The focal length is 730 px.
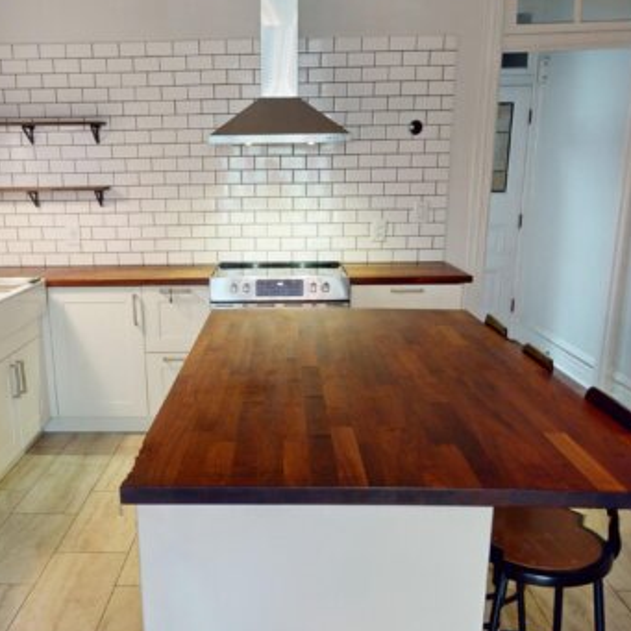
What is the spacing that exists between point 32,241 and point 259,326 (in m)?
2.42

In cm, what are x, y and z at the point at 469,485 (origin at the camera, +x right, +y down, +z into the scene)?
(26, 29, 125)

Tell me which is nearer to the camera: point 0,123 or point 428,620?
point 428,620

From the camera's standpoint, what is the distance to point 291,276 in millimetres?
3969

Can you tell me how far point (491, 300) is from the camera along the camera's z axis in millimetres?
6439

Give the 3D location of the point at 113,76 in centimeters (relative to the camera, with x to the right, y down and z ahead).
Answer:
(-115, -134, 425)

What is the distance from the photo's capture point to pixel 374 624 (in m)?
1.37

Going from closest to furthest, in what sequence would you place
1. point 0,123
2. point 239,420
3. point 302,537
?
point 302,537 → point 239,420 → point 0,123

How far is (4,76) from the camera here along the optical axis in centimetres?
422

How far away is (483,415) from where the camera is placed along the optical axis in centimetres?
164

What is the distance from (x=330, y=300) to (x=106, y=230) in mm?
1470

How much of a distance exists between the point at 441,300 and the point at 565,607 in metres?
1.97

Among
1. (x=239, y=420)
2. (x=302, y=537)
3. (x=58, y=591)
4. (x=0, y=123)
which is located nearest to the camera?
(x=302, y=537)

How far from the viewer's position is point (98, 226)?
4400mm

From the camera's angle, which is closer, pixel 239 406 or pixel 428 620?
pixel 428 620

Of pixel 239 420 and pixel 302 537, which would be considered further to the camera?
pixel 239 420

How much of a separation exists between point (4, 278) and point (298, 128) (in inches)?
67.6

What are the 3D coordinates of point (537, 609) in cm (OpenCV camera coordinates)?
(76, 102, 249)

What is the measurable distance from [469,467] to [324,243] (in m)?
3.25

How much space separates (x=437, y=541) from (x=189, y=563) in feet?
1.52

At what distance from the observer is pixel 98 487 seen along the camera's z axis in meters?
3.38

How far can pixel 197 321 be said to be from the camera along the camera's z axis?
3967 millimetres

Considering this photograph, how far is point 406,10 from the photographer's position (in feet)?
14.2
